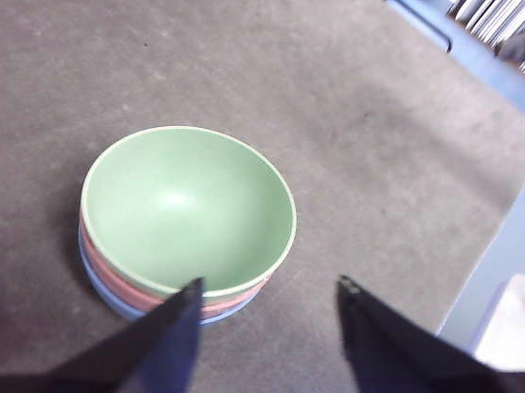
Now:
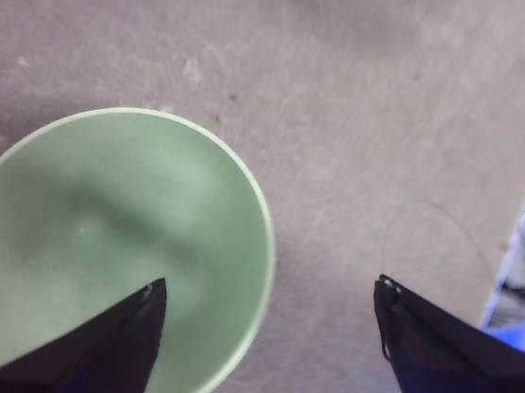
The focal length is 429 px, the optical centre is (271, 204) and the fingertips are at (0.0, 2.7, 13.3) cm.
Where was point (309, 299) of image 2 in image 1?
[278, 327]
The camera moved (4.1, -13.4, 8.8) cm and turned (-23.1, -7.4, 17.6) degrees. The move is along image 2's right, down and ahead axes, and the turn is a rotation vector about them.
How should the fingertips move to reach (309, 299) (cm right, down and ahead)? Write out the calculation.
In image 1: (278, 327)
Lens distortion: small
With the camera's turn undone = (278, 327) rotated by (23.1, 7.4, -17.6) degrees = (343, 137)
Parallax in y = 137 - 299 = -162 px
Pixels from centre = 137 - 204 = -67 px
Depth = (focal length · move down - pixels from centre · move ahead) / parallax = (429 · (-13.4) - (-67) · 8.8) / (-162) = (-5748.6 - (-589.6)) / (-162) = -5159 / (-162) = 31.8 cm
Right of the camera = (x - centre x) · depth / focal length = (309 - 271) · 31.8 / 429 = 2.8 cm
Down from the camera = (y - centre y) · depth / focal length = (299 - 204) · 31.8 / 429 = 7.0 cm
Offset = (right, down, depth) - fingertips = (2.8, 7.0, 31.8) - (0.0, 2.7, 13.3) = (2.8, 4.3, 18.5) cm
Would the fingertips close on that exact spot? no
